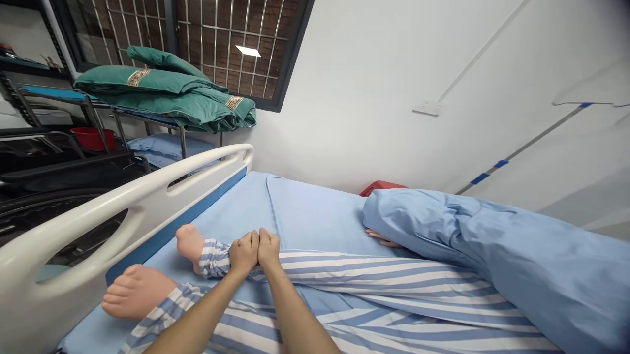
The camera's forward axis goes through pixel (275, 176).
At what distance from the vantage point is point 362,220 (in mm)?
752

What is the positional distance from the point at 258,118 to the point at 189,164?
1.11 metres

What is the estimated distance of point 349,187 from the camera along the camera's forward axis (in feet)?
4.75

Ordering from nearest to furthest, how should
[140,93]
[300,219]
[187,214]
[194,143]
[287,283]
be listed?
[287,283]
[187,214]
[300,219]
[140,93]
[194,143]

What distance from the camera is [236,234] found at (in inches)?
20.23

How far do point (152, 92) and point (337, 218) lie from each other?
4.123 ft

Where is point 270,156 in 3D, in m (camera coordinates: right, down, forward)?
(-0.044, -0.235, 1.350)

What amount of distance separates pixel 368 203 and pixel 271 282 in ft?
2.02

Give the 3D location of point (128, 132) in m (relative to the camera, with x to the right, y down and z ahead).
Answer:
(-1.665, -0.653, 1.724)

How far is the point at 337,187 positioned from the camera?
144.2 centimetres

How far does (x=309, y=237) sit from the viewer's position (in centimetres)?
57.7

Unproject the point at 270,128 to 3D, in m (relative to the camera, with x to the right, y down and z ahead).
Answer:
(-0.045, -0.535, 1.293)

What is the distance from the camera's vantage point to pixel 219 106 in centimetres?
87.4

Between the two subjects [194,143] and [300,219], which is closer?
[300,219]

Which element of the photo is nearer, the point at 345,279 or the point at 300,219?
the point at 345,279

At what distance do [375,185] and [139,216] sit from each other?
1.68 m

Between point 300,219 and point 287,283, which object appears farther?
point 300,219

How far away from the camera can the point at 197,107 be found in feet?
2.59

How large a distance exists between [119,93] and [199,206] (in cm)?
104.9

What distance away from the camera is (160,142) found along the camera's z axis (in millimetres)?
1261

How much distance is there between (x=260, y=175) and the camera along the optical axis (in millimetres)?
972

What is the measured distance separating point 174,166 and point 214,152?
0.14 meters

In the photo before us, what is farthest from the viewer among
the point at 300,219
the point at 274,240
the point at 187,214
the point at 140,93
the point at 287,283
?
the point at 140,93
